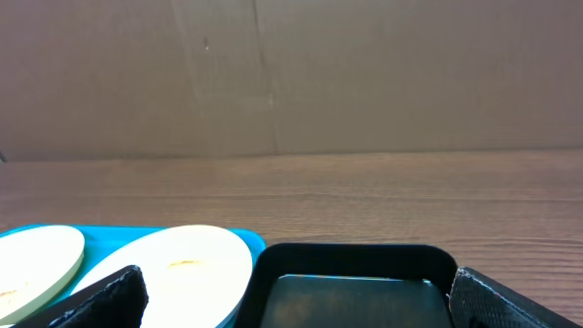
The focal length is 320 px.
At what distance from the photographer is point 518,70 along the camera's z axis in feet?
1.656

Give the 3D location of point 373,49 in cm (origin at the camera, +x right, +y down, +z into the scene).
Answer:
(13.8, -19.2, 53.4)

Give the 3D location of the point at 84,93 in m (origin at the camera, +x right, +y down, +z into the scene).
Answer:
(-0.447, -0.153, 0.691)

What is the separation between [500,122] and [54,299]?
0.688 metres

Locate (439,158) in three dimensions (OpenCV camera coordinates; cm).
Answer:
(26.8, -1.1, 57.1)

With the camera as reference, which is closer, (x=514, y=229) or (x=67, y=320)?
(x=67, y=320)

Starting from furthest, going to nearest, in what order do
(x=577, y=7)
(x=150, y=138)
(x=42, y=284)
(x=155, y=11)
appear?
(x=150, y=138) → (x=155, y=11) → (x=577, y=7) → (x=42, y=284)

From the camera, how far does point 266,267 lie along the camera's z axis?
1.069 ft

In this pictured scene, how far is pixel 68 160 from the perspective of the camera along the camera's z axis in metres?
0.796

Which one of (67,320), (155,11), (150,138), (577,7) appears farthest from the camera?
(150,138)

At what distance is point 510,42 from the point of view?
0.490m

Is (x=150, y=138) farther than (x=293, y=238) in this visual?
Yes

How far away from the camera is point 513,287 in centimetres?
30.2

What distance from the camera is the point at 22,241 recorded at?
442 mm

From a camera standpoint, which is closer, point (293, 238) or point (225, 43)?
point (293, 238)

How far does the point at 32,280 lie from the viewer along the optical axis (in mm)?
384

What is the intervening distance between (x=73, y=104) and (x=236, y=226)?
0.532m

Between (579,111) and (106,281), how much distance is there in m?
0.687

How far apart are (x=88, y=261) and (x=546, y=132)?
732mm

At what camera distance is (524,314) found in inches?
2.53

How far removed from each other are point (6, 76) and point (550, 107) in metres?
1.086

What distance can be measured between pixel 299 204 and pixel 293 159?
173mm

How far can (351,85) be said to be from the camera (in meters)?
0.569
